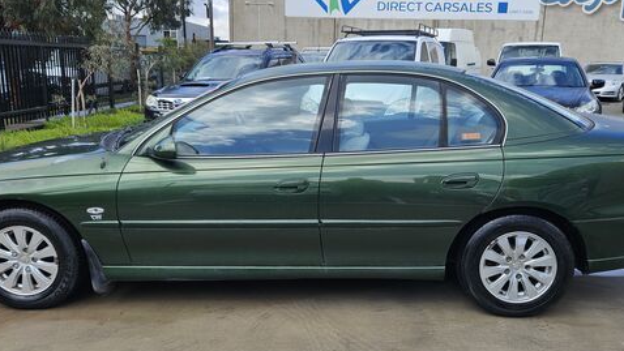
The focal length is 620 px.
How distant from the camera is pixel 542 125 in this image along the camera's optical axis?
12.7 ft

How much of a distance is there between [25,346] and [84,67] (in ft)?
35.7

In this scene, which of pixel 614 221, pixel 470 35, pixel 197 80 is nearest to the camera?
pixel 614 221

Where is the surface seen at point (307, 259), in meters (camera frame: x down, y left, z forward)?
(0.53, 0.03, 3.92)

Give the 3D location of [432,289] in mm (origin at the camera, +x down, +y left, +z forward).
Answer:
(819, -871, 4448)

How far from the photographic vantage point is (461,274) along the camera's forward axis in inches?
155

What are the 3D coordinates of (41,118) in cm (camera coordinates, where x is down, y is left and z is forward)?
(-120, 567, 1308)

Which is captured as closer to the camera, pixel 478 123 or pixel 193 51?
pixel 478 123

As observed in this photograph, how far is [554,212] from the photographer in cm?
378

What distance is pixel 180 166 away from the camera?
12.8 feet

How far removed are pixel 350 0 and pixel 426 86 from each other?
22964 mm

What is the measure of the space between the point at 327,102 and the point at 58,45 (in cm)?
1122

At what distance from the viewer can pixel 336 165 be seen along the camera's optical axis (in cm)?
382

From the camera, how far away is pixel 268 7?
26.6m

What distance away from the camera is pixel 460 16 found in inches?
1016

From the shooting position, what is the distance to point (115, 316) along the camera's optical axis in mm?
4031

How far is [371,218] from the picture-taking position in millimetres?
3810

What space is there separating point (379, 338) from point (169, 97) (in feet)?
25.4

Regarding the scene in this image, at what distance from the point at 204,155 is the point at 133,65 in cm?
1165

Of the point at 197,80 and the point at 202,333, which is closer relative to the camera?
the point at 202,333

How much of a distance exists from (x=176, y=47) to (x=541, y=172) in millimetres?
16640

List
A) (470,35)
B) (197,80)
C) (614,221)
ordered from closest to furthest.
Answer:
1. (614,221)
2. (197,80)
3. (470,35)
